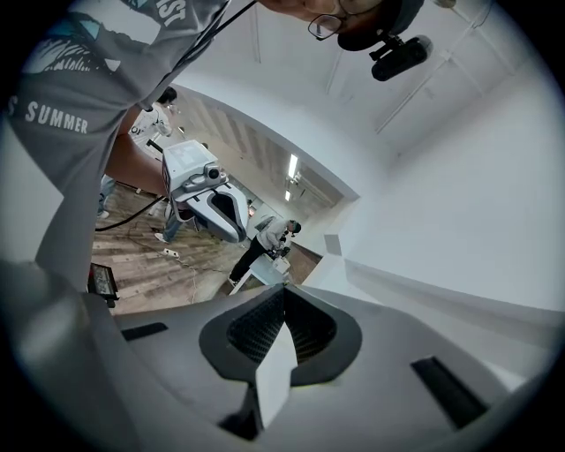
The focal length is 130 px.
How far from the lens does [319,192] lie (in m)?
3.201

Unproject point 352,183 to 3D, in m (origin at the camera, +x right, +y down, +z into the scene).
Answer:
(0.700, -0.424, 1.262)

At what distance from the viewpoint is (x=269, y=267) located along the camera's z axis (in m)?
2.096

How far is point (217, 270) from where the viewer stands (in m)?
2.260

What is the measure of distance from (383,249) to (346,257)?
1.334 ft

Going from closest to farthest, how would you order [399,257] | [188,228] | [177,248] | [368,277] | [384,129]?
[399,257] < [368,277] < [384,129] < [177,248] < [188,228]

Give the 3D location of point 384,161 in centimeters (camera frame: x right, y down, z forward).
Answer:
(120.9, -76.7, 131.2)

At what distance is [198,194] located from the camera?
18.3 centimetres

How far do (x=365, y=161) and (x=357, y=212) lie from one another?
2.156ft

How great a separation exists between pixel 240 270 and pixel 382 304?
2196 mm

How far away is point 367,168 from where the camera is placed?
1.291 m

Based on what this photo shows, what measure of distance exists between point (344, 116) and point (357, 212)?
4.144ft

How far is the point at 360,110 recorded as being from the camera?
1290 millimetres

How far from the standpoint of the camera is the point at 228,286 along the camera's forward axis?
2.072 metres

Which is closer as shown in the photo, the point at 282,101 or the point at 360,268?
the point at 360,268

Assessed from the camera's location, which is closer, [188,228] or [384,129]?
[384,129]

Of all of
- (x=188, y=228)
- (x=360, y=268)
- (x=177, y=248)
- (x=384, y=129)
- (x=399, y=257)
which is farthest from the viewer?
(x=188, y=228)

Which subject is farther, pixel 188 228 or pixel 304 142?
pixel 188 228

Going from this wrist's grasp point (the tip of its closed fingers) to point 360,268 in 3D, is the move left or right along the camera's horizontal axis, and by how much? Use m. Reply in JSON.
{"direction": "right", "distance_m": 0.649}

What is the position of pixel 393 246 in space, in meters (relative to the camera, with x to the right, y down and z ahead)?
(0.631, 0.132, 0.647)

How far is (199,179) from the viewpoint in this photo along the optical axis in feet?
0.592

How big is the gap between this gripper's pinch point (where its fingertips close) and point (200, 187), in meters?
0.184

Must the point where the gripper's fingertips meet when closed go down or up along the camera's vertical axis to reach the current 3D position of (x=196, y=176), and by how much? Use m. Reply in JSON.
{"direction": "up", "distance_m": 0.128}

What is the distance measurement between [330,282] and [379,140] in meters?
1.791

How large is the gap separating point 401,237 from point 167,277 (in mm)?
2194

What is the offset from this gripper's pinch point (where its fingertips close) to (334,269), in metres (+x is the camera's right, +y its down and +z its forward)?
(0.445, 0.352, 1.008)

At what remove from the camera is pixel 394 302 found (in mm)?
543
